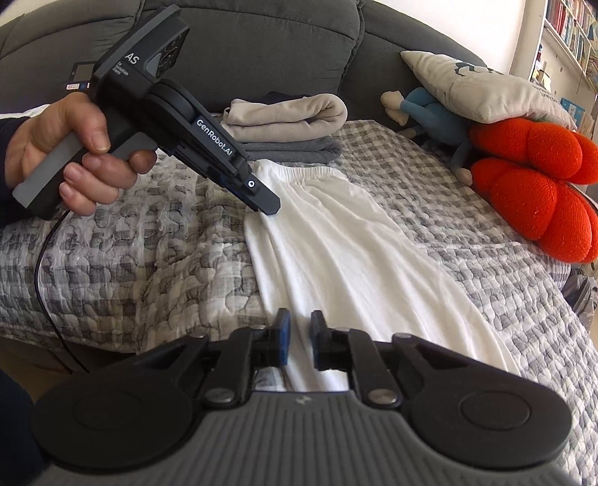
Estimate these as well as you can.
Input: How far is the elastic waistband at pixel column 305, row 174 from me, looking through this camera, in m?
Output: 0.315
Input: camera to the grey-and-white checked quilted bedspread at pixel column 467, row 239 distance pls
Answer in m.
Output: 0.332
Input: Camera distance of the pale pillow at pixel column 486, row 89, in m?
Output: 0.399
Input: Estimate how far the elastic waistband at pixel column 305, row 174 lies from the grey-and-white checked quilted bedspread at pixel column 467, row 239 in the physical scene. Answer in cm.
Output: 23.4
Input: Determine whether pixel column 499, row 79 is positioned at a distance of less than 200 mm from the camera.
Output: no
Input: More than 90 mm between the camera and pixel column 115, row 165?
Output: yes
